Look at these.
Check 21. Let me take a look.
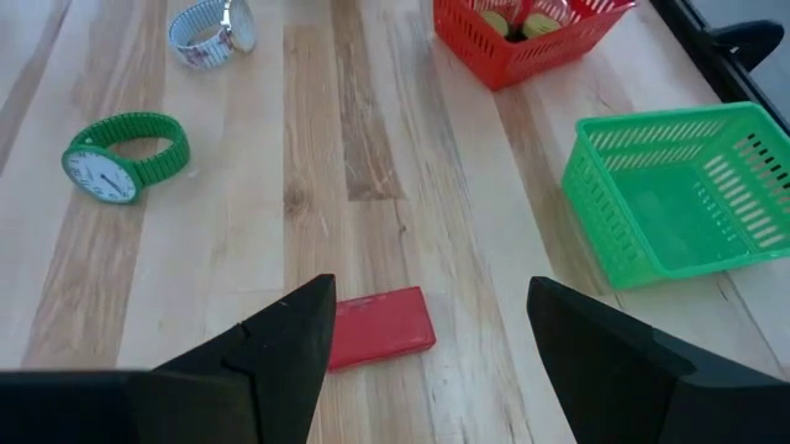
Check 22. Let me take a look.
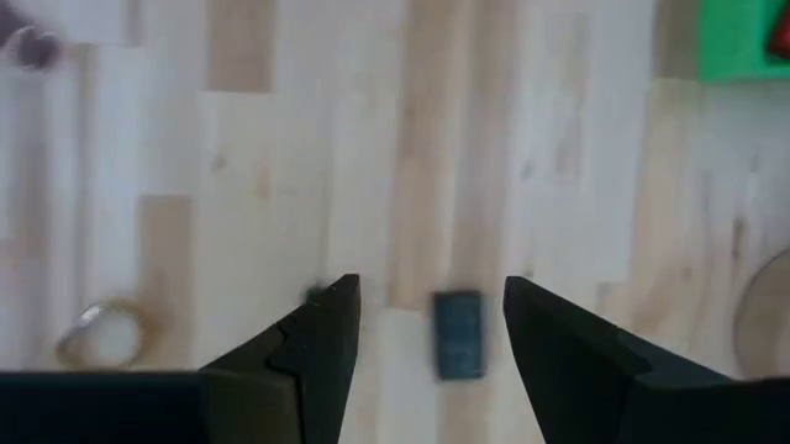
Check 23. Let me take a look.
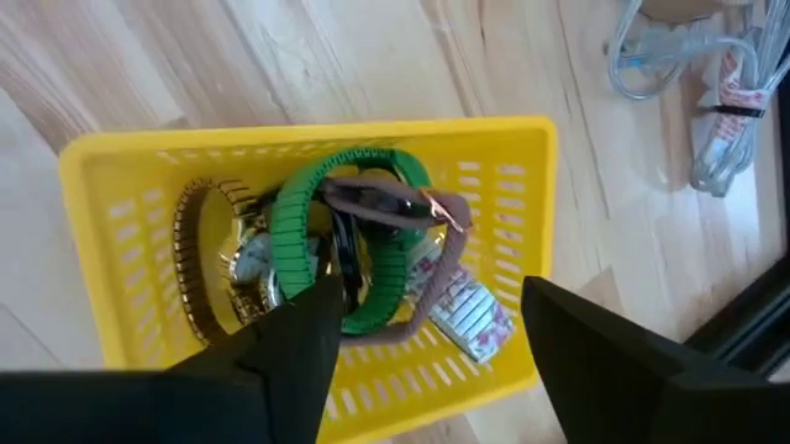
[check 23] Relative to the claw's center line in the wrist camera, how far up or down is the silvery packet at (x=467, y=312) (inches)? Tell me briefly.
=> Offset is 1.3 inches down.
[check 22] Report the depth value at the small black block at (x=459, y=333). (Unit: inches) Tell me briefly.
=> Roughly 10.9 inches.
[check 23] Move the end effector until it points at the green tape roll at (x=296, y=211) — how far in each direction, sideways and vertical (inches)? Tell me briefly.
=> About 1.7 inches to the left and 0.6 inches up.
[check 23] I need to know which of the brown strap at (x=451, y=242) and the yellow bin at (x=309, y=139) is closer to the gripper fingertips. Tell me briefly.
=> I'd say the brown strap.
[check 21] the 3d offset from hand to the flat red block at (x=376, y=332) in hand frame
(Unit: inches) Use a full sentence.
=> Shift 0.9 inches to the left, 3.1 inches down and 3.6 inches forward.
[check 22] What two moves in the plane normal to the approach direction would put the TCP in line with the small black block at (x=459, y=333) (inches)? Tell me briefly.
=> You'd go 1.3 inches to the right and 4.5 inches down.
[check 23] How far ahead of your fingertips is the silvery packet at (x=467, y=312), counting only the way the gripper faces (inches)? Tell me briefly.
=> Roughly 1.6 inches.
